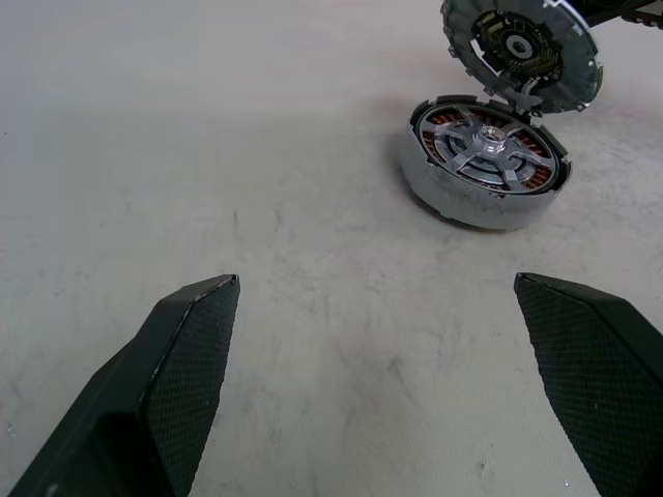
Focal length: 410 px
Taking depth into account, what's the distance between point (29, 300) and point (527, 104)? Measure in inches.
around 10.8 inches
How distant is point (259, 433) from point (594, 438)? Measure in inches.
around 4.1 inches
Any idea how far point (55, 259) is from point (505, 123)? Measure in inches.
around 9.8 inches
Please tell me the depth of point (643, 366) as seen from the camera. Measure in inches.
around 2.5 inches
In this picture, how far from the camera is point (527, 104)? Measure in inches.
around 9.5 inches
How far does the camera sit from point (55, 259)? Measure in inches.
around 6.9 inches
